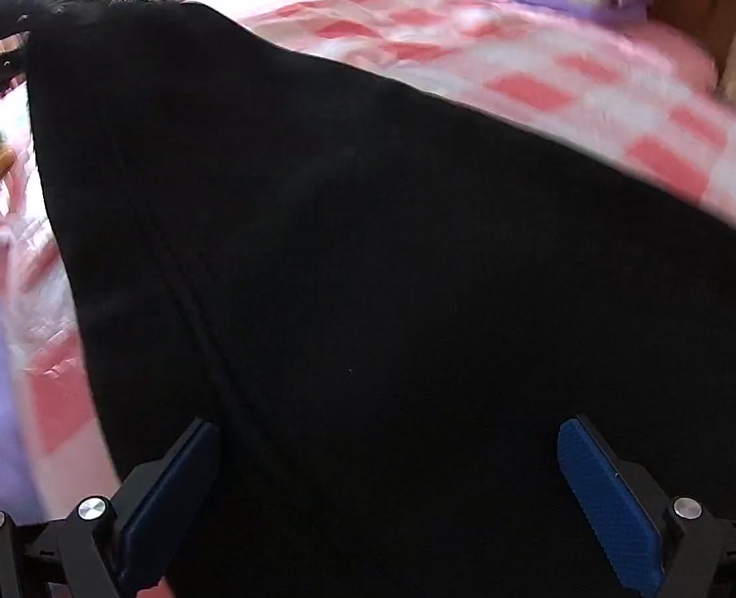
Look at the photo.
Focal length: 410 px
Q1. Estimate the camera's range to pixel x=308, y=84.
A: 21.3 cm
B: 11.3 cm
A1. A

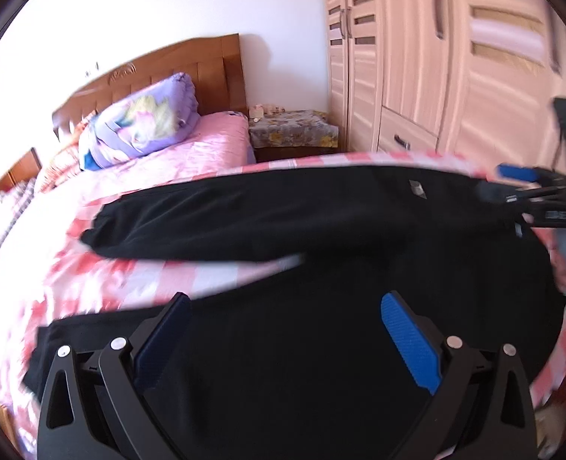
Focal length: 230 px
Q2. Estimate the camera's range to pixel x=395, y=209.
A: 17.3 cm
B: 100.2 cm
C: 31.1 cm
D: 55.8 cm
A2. C

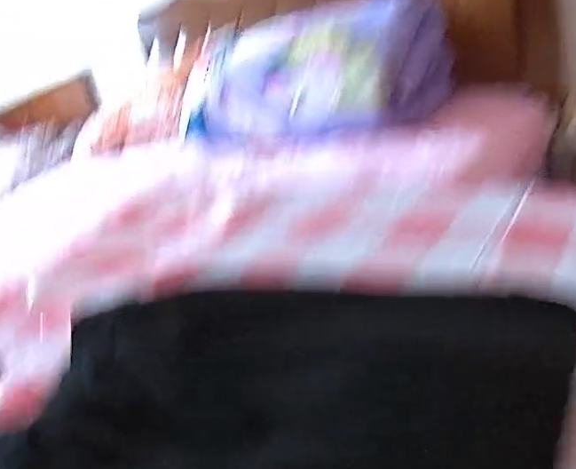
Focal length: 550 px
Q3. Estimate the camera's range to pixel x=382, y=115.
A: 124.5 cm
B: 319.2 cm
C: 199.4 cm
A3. A

